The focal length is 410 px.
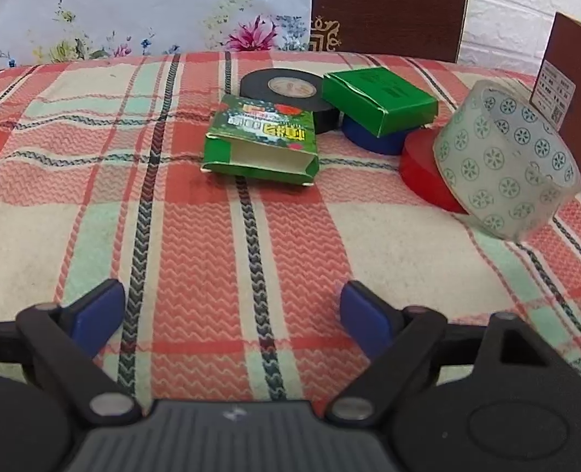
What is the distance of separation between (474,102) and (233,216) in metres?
0.137

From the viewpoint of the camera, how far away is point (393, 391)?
0.227 ft

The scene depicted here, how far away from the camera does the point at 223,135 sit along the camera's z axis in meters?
0.199

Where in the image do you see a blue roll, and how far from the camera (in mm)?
(372,138), 253 mm

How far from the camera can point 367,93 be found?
0.781 ft

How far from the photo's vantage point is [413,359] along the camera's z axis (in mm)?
80

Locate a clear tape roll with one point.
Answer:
[510, 161]

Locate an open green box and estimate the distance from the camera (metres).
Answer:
[261,145], 0.202 metres

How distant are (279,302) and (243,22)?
0.331 m

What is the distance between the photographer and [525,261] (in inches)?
7.51

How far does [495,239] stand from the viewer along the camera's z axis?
20.2cm

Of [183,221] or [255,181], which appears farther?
[255,181]

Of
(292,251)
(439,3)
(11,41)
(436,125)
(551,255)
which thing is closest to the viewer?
(292,251)

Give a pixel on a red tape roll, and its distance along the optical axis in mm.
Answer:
(422,173), 222 mm

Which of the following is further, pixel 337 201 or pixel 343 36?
pixel 343 36

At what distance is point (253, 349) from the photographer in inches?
5.39

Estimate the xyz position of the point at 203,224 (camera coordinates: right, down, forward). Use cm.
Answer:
(-3.9, -0.5, 18.0)

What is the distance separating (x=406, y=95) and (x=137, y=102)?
0.185 m

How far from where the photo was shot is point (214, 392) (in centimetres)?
12.2

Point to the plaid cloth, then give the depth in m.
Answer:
(22, 190), 0.179 m

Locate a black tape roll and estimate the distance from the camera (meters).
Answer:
(286, 91), 0.268 meters

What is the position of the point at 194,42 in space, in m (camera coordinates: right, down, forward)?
(-0.095, -0.198, 0.378)

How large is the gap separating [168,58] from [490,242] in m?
0.309
